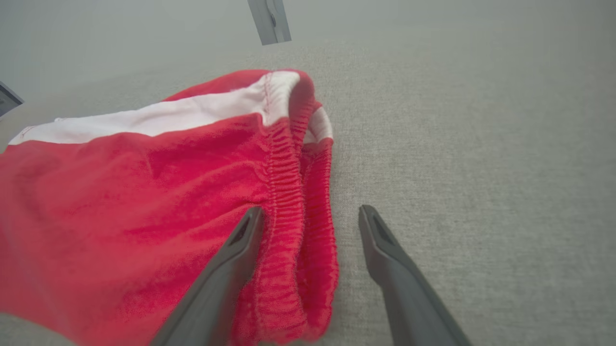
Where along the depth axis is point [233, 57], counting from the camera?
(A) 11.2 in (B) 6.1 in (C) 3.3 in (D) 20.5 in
A
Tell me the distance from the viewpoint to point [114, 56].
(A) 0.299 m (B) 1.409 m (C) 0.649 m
C
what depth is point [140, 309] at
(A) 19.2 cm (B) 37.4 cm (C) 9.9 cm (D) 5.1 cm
C
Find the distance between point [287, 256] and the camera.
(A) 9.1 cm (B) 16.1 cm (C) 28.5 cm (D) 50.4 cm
A
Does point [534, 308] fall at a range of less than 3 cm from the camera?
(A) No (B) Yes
A
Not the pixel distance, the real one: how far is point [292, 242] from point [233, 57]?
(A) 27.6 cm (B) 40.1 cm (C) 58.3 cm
A
